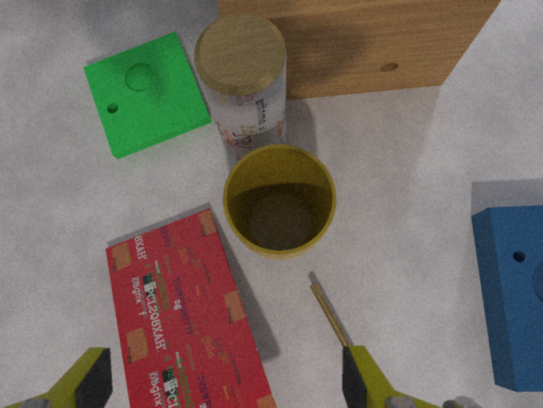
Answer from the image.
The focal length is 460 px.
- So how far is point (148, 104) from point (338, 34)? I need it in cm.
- 17 centimeters
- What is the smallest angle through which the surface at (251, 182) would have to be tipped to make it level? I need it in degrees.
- 84°
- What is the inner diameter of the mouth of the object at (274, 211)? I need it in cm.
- 7 centimeters
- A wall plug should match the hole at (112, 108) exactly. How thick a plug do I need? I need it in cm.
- 1 centimeter
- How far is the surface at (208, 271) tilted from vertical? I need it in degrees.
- 69°
